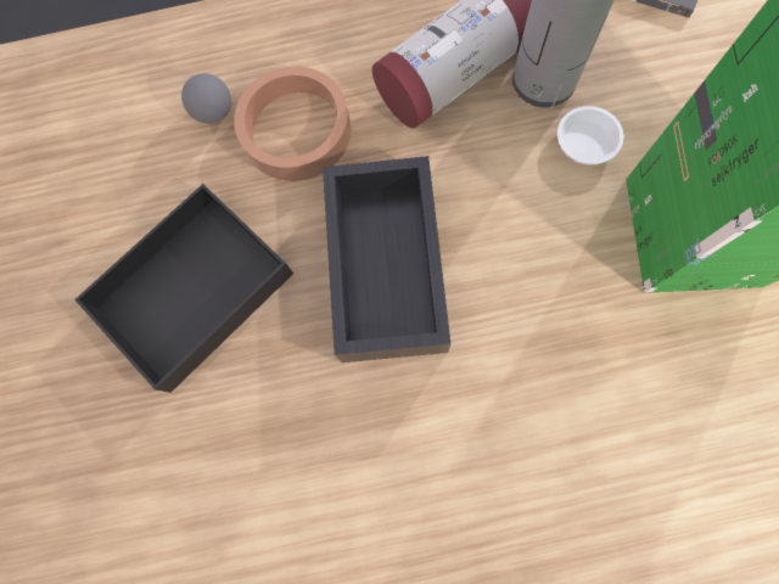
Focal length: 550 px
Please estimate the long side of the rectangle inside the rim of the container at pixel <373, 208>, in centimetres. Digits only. 13
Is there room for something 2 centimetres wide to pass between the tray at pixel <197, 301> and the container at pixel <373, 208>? Yes
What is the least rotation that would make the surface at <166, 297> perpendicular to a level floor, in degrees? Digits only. 90
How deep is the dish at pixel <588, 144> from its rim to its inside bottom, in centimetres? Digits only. 1
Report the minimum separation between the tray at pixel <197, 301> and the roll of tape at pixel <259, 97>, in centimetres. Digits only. 4
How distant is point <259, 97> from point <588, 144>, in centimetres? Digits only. 27
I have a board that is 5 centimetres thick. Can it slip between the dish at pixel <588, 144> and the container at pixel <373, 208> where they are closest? Yes
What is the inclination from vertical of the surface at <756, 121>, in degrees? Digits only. 0
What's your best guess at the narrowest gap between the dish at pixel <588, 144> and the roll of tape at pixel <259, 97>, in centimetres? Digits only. 17
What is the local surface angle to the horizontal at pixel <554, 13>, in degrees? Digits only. 90
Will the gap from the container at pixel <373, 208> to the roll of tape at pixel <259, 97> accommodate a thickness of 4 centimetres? No
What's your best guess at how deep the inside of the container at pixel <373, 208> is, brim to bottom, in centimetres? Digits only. 3
